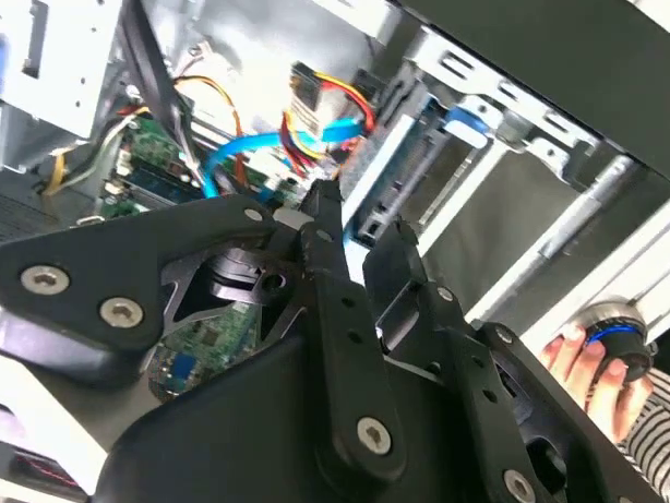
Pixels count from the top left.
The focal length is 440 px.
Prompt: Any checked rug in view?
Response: no

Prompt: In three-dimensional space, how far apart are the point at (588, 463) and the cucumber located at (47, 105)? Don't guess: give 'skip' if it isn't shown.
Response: skip

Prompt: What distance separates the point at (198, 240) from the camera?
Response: 3.5 inches

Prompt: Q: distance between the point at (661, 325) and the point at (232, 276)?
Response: 19.4 inches

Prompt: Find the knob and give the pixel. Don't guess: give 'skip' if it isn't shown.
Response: (615, 335)

